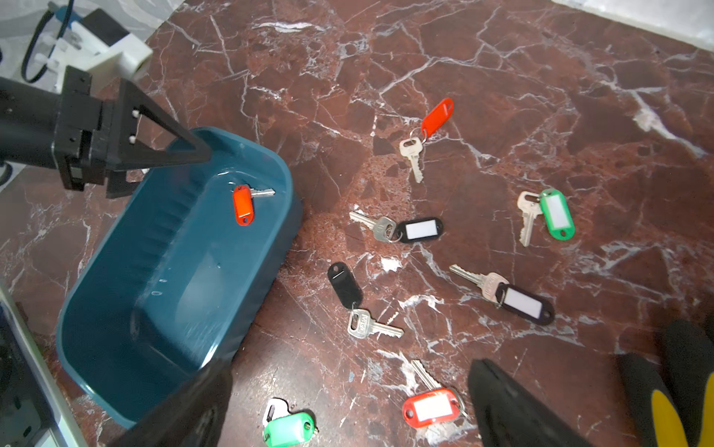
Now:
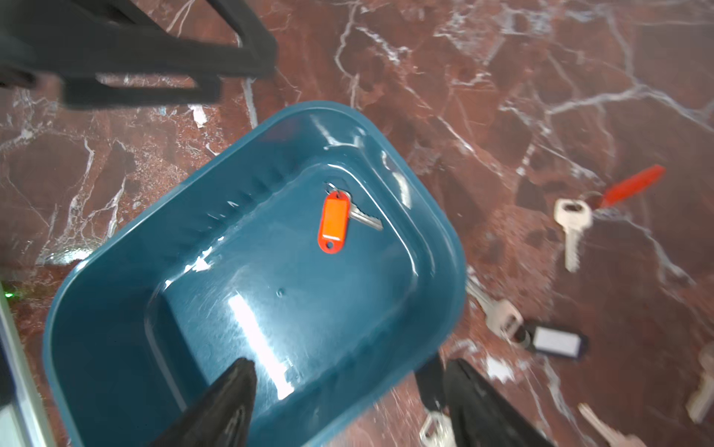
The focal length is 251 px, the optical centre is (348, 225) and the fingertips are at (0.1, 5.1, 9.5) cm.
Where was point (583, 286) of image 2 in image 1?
[430, 189]
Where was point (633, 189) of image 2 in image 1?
[443, 118]
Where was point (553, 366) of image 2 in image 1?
[425, 247]
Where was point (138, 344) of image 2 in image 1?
[132, 348]
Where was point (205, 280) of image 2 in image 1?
[168, 286]
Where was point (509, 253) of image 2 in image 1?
[378, 186]
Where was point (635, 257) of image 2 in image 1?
[458, 159]
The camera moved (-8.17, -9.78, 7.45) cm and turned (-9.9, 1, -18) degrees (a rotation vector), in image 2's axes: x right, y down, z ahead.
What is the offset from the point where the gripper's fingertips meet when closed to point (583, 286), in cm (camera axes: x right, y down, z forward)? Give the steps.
Match in image 1: (430, 189)
Lens distortion: small
Without the rotation = (430, 189) rotated by (9.9, -1, 18) degrees = (442, 172)
Parallax in x = 442 − 583 = -141 px
Pixels from centre = 442 − 348 = 94 px
Depth = (focal length × move right − pixels from centre × move ahead) ÷ parallax = (251 × (-8.17) − 94 × 7.45) ÷ (-141) = (-2050.67 − 700.3) ÷ (-141) = -2750.97 ÷ (-141) = 19.5 cm
Right of the camera ≈ 18.3 cm
Down from the camera ≈ 4.4 cm
From the fingertips = (right, down, depth) − fingertips = (18.3, 4.4, 19.5) − (0.1, 5.1, 9.5) = (18.2, -0.7, 10.0) cm
Between the fingers? no
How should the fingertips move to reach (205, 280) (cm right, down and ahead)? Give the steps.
Match in image 1: (168, 286)
Lens distortion: small
Without the rotation = (168, 286) rotated by (9.9, -1, 18) degrees = (159, 184)
Parallax in y = 184 − 280 = -96 px
Pixels from centre = 184 − 225 = -41 px
Depth = (focal length × move down − pixels from centre × move ahead) ÷ parallax = (251 × (-9.78) − (-41) × 7.45) ÷ (-96) = (-2454.78 − (-305.45)) ÷ (-96) = -2149.33 ÷ (-96) = 22.4 cm
Right of the camera ≈ -12.8 cm
Down from the camera ≈ 4.5 cm
From the fingertips = (right, down, depth) − fingertips = (-12.8, 4.5, 22.4) − (0.1, 5.1, 9.5) = (-12.9, -0.6, 12.9) cm
Between the fingers? no
